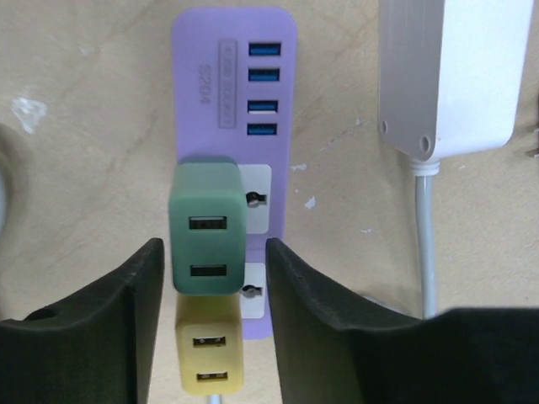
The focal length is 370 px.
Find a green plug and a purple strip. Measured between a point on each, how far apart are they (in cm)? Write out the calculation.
Green plug: pixel (207, 227), depth ≈ 12.0 cm
Purple strip: pixel (234, 50), depth ≈ 14.1 cm
Difference across the image ≈ 6.8 cm
Depth difference = 14.1 - 12.0 = 2.1 cm
Straight-line distance = √(difference across the image² + depth difference²) = √(6.8² + 2.1²) = 7.1 cm
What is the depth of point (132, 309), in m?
0.09
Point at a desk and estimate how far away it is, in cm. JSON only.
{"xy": [66, 101], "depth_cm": 17.7}
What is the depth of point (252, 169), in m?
0.16
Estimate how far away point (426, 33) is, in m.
0.13
